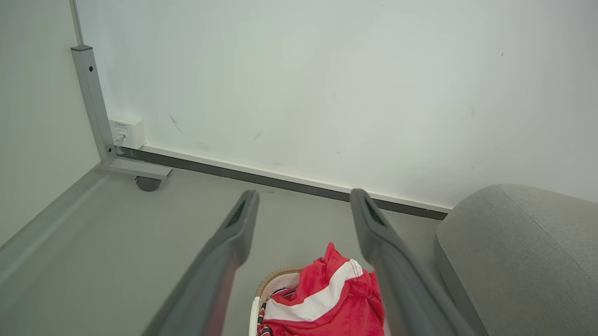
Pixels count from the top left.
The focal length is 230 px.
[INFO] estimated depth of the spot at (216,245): 7.7 cm
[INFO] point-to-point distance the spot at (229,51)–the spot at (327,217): 59.1 cm
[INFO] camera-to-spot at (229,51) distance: 60.7 cm
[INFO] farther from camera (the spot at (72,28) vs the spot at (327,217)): the spot at (327,217)
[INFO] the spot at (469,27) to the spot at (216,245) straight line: 77.8 cm
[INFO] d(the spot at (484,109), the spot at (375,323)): 68.3 cm
